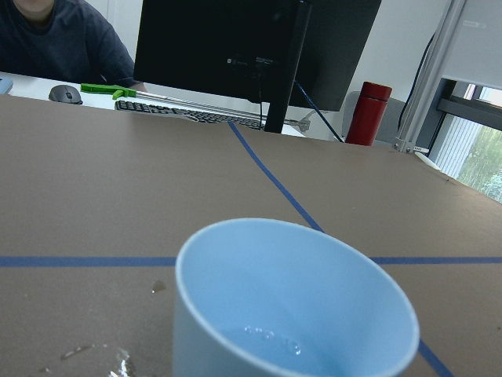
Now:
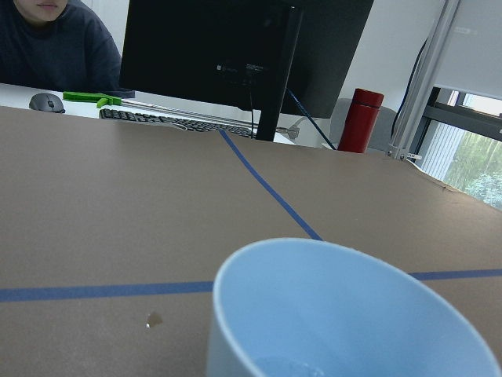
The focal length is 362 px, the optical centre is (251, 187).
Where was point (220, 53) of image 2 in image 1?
[230, 46]
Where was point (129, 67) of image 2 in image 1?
[143, 60]
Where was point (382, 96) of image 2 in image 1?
[390, 89]
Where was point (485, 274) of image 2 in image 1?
[473, 261]
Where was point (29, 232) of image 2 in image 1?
[51, 210]
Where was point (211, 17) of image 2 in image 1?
[222, 12]
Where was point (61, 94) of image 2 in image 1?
[79, 86]
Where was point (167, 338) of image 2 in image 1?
[169, 301]
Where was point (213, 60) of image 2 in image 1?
[224, 53]
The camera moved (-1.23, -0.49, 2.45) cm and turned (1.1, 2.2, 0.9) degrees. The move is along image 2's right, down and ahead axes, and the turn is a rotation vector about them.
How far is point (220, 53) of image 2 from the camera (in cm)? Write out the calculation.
Match in image 1: (230, 46)
Lens distortion: small
Corrected for the turn = (230, 46) rotated by (-1.1, -2.2, -0.9) degrees = (214, 54)
Shift in x = 214 - 220 = -6 px, too small to triangulate
Depth: about 68.9 cm
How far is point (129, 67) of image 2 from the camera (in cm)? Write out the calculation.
Match in image 1: (143, 60)
Lens distortion: small
Corrected for the turn = (143, 60) rotated by (-1.1, -2.2, -0.9) degrees = (126, 68)
Shift in x = 126 - 129 = -3 px, too small to triangulate
Depth: about 62.9 cm
